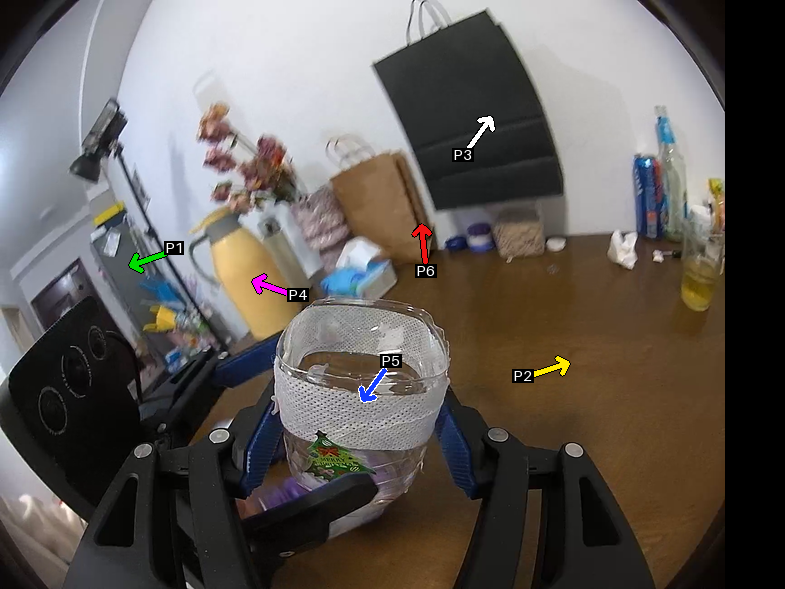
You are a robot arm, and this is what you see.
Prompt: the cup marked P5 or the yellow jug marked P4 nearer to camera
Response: cup

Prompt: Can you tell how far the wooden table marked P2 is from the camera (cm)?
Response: 24.7

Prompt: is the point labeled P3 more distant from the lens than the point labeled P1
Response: no

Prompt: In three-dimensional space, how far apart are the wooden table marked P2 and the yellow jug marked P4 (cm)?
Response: 57.6

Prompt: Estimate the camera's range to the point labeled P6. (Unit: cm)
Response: 61.4

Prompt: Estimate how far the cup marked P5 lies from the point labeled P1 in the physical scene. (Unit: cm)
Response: 299.5

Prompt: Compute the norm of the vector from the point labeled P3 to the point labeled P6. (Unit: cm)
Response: 31.6

